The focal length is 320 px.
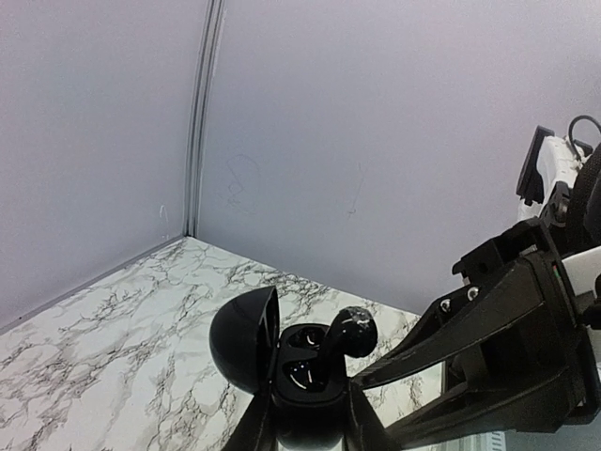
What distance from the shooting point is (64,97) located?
0.422 meters

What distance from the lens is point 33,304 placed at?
17.76 inches

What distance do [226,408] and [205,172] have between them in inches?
25.11

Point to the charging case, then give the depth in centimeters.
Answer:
(299, 390), 7.9 centimeters

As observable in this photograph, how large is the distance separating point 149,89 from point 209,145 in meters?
0.239

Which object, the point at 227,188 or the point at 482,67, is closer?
the point at 482,67

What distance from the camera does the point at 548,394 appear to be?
3.37 inches

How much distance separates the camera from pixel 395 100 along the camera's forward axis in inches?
24.10

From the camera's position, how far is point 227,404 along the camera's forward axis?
0.392 metres

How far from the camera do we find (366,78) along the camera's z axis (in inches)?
24.37

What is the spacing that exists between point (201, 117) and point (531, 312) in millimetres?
843

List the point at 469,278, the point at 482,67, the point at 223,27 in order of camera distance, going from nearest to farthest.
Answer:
1. the point at 469,278
2. the point at 482,67
3. the point at 223,27

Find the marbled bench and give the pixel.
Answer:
(94, 357)

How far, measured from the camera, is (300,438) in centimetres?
7.7

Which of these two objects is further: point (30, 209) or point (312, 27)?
point (312, 27)

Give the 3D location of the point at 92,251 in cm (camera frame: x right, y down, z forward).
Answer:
(-46.9, 4.3, 58.6)

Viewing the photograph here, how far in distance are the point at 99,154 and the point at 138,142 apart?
11.2cm

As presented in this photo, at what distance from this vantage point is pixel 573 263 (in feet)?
0.346

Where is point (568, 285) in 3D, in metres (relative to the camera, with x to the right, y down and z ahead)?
(0.114, 0.023, 0.104)
